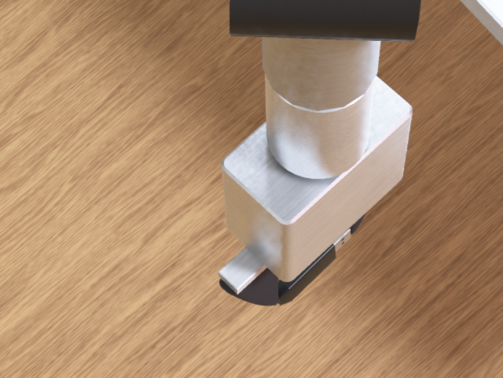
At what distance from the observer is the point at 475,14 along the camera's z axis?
41.73 inches

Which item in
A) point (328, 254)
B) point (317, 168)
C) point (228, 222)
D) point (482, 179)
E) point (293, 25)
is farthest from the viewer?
point (482, 179)

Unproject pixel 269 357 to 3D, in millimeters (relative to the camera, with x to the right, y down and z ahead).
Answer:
(18, 176, 1665)

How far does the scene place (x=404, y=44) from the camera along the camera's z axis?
172.9 cm

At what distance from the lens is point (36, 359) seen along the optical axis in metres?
1.67

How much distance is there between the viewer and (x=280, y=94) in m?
0.59

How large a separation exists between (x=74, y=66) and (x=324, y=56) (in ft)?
3.92

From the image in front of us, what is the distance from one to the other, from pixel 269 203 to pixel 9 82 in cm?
111.9

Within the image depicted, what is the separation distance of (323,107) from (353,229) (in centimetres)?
20.1

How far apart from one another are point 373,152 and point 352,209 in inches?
1.66

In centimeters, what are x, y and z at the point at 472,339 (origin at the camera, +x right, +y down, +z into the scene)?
(23.1, 15.7, 166.9)

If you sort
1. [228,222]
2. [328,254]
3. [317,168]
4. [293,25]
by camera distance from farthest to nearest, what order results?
[328,254]
[228,222]
[317,168]
[293,25]

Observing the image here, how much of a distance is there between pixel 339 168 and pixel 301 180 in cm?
1.7

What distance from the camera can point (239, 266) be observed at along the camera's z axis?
2.290ft

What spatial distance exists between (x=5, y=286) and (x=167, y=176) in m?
0.21

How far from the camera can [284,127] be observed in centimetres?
61.2

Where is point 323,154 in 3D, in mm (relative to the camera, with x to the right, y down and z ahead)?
(28, -13, 622)

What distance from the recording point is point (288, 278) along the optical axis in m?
0.69

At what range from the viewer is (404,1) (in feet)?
1.68

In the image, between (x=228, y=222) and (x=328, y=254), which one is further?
(x=328, y=254)

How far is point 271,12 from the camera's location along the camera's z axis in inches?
20.30

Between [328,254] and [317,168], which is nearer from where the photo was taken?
[317,168]

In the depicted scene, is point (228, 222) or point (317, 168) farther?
point (228, 222)
